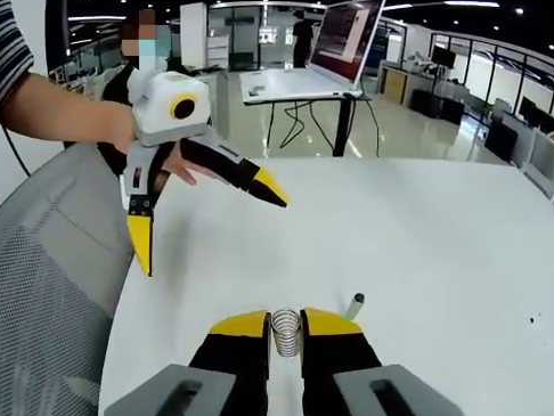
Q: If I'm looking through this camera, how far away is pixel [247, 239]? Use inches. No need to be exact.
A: It's about 13in away.
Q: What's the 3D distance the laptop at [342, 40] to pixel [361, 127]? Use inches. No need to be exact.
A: 107in or so.
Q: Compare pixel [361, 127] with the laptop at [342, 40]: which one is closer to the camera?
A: It looks like the laptop at [342, 40] is nearer.
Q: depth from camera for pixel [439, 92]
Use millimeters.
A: I'd estimate 3558mm.
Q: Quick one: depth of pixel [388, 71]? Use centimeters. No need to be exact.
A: Roughly 393cm.
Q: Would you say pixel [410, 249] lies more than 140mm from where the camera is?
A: yes
